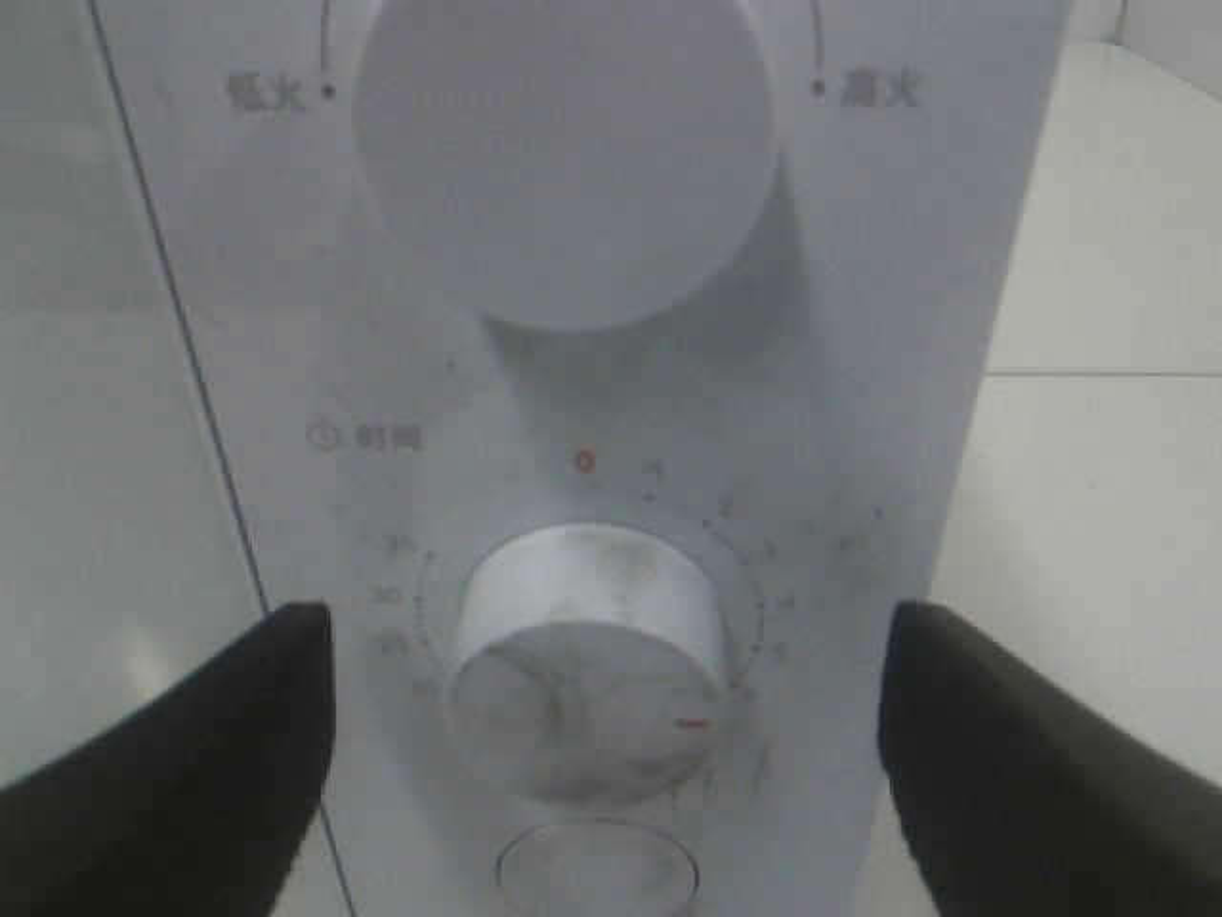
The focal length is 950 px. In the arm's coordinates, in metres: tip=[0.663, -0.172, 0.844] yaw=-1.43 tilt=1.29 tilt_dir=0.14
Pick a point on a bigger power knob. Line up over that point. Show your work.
Bigger power knob: pixel (566, 151)
Where the gripper would land: (612, 669)
Gap right in the picture ≈ -0.005 m
Gap up in the picture ≈ 0.001 m
Picture right, in the arm's axes = (cos(yaw), sin(yaw)) = (cos(-1.43), sin(-1.43)) = (0.140, -0.990)
Picture up, in the arm's axes = (-sin(yaw), cos(yaw)) = (0.990, 0.140)
Move = gap right × picture right + gap up × picture up = -0.005 × (0.140, -0.990) + 0.001 × (0.990, 0.140) = (0.000, 0.005) m
Goal = tip + move = (0.663, -0.172) + (0.000, 0.005) = (0.663, -0.167) m
Length of the move = √(0.000² + 0.005²) = 0.005 m
Lined up before the move (within 0.02 m)? 0.005 < 0.02, so yes
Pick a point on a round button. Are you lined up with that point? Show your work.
Round button: pixel (598, 872)
Where the gripper would land: (612, 669)
Gap right in the picture ≈ -0.002 m
Gap up in the picture ≈ 0.009 m (measured in the arm's xy plane; from this camera angle, the point appears below the landing spot)
Picture right, in the arm's axes = (cos(yaw), sin(yaw)) = (cos(-1.43), sin(-1.43)) = (0.140, -0.990)
Picture up, in the arm's axes = (-sin(yaw), cos(yaw)) = (0.990, 0.140)
Move = gap right × picture right + gap up × picture up = -0.002 × (0.140, -0.990) + 0.009 × (0.990, 0.140) = (0.009, 0.003) m
Goal = tip + move = (0.663, -0.172) + (0.009, 0.003) = (0.672, -0.169) m
Length of the move = √(0.009² + 0.003²) = 0.009 m
Lined up (within 0.02 m)? 0.009 < 0.02, so yes
